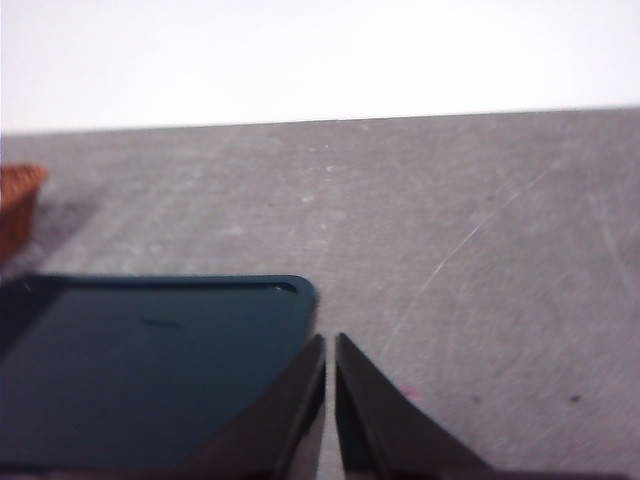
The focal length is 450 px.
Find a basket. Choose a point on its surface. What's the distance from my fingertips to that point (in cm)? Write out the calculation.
Where the fingertips would meet: at (331, 346), depth ≈ 12.3 cm
Basket: at (19, 204), depth ≈ 40.7 cm
Ahead = object depth − fingertip depth = 40.7 − 12.3 = 28.4 cm
Right of the fingertips ≈ -27.8 cm
Down from the fingertips ≈ -6.0 cm
Distance = √(ahead² + right² + down²) = √(28.4² + (-27.8)² + (-6.0)²) = 40.2 cm
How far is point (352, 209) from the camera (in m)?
0.46
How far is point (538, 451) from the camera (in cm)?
22.8
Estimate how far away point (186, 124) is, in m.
0.74
